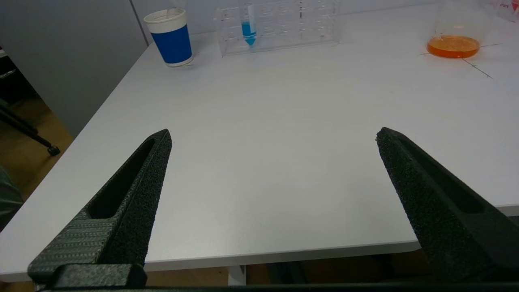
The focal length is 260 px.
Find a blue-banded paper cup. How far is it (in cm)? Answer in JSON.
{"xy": [170, 38], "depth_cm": 47.6}
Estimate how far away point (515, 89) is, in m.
0.33
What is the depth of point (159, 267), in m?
0.23
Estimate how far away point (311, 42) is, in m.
0.52
